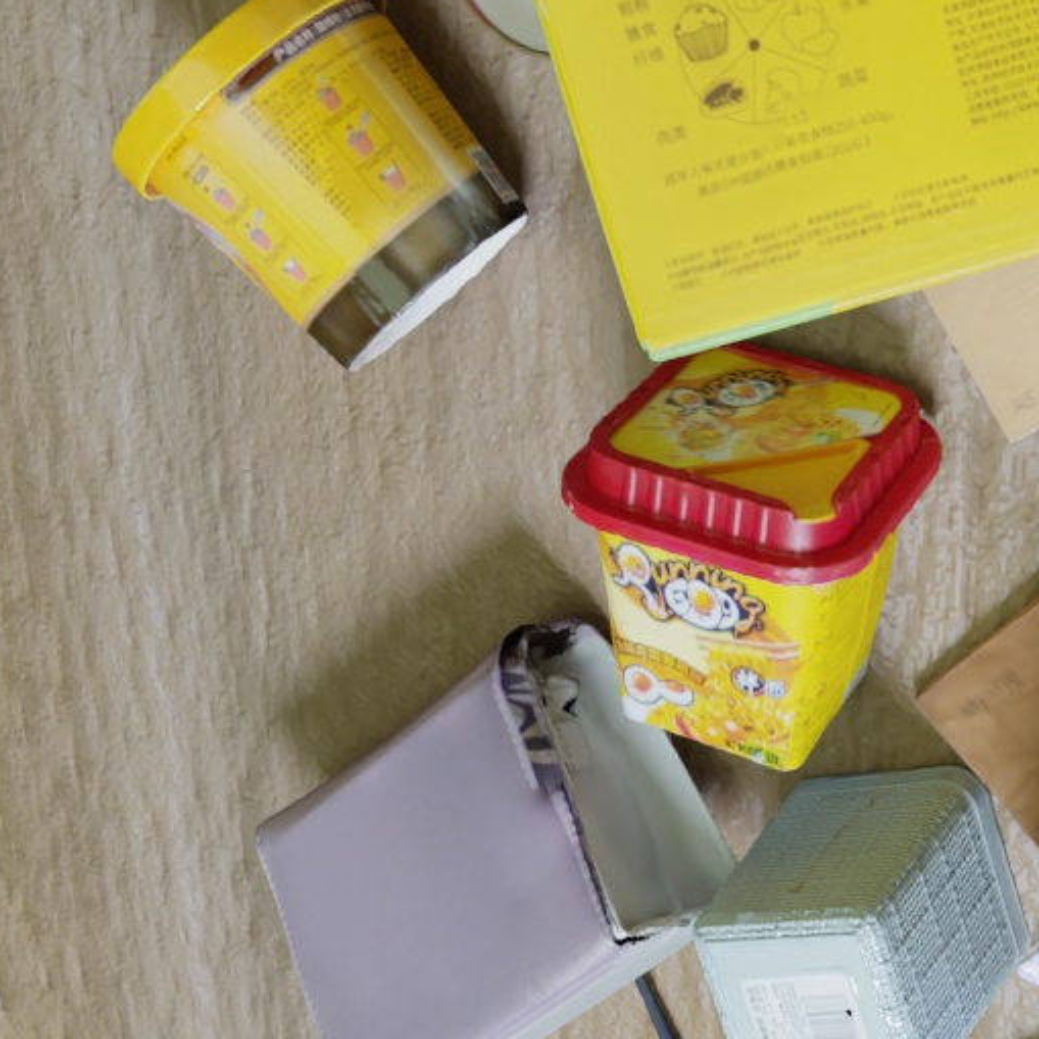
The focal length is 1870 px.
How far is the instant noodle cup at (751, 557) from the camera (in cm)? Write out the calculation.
Edge pixels: (794, 354), (656, 728)
Actual span ≈ 14.7 cm
Span in the image = √((794 - 656)² + (728 - 354)²) = 399 px
Depth = focal length · actual span / span in the image = 1870 · 14.7 / 399 = 68.9 cm
